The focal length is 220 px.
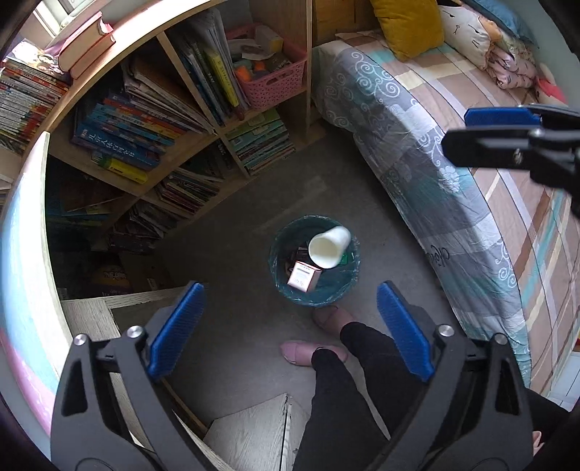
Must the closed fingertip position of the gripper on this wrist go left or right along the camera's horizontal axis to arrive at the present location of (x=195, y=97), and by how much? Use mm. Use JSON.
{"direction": "left", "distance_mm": 204}

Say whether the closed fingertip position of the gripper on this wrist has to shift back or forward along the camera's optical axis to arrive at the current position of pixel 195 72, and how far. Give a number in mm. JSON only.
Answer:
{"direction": "forward", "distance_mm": 213}

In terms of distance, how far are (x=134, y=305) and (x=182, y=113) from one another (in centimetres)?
43.7

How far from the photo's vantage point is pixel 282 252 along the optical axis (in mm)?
668

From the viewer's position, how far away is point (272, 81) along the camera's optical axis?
1.519ft

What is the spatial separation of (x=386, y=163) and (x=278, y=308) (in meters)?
0.651

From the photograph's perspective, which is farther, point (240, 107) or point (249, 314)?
point (249, 314)

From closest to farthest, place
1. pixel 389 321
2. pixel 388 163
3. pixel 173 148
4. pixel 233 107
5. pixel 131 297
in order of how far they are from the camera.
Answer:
pixel 389 321 < pixel 131 297 < pixel 233 107 < pixel 173 148 < pixel 388 163

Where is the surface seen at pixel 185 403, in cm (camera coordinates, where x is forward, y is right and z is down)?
(73.5, -51.5, 86.2)

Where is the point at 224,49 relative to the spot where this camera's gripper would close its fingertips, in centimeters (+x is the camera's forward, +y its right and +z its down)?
(20.3, -13.5, -39.4)

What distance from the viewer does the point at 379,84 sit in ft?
1.560

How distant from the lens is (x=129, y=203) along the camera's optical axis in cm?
52.6

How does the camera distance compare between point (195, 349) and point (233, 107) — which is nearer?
point (233, 107)

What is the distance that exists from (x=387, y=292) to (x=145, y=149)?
2.050 ft

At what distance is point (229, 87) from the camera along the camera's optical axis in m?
0.423

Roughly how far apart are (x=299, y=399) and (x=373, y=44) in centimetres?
135.5

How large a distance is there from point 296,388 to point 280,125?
3.390 ft

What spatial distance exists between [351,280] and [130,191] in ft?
2.134

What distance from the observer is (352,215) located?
2.917 feet

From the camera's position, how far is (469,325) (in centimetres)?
58.1

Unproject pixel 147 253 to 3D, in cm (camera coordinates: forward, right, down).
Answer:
(78.2, -59.1, 11.3)

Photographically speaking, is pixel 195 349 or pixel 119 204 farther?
pixel 195 349

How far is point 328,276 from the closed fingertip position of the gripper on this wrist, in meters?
0.595

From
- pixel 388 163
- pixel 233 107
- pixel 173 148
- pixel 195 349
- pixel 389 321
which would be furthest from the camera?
pixel 195 349

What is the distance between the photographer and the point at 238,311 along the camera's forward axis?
832mm

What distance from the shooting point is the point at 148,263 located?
73.7 centimetres

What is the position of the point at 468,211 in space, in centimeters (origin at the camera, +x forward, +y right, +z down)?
(42.7, 44.3, -3.6)
